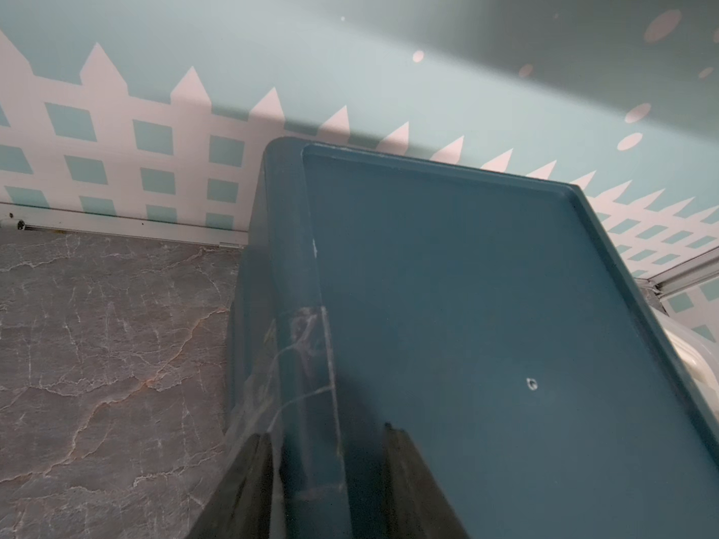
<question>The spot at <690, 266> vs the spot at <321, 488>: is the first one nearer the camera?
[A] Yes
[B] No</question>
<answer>[B]</answer>
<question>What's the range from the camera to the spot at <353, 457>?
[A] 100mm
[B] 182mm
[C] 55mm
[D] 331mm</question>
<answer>[A]</answer>
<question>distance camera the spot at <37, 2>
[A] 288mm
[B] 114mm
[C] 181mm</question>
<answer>[C]</answer>
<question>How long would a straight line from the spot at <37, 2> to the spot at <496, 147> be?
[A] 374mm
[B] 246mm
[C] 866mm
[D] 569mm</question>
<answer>[A]</answer>
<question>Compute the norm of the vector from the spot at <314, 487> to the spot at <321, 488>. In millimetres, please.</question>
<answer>2mm</answer>
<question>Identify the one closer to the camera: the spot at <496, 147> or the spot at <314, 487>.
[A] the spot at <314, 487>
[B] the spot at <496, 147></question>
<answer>[A]</answer>
